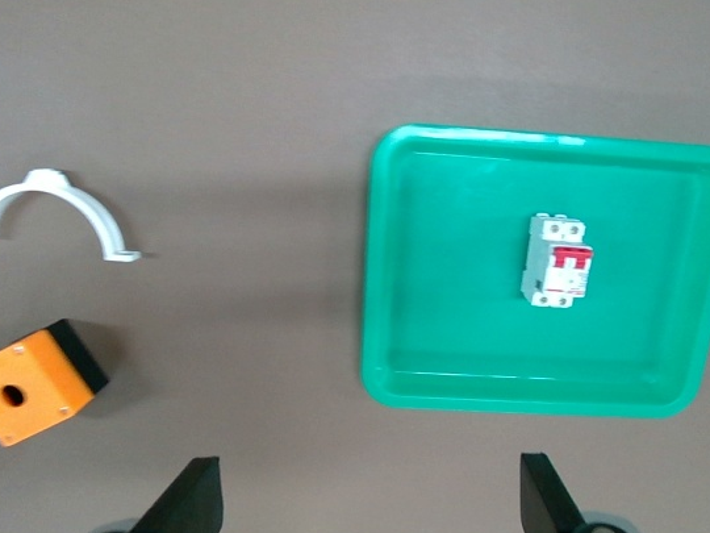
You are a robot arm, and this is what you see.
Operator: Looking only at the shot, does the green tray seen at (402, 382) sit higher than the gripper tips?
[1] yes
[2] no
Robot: 1
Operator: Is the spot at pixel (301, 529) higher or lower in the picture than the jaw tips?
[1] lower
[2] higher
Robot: 1
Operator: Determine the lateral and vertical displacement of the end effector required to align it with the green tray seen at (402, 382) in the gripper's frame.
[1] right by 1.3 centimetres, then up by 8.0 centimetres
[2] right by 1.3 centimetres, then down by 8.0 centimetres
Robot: 2
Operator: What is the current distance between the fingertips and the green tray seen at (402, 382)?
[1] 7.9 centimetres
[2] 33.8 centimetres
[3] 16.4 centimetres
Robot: 2
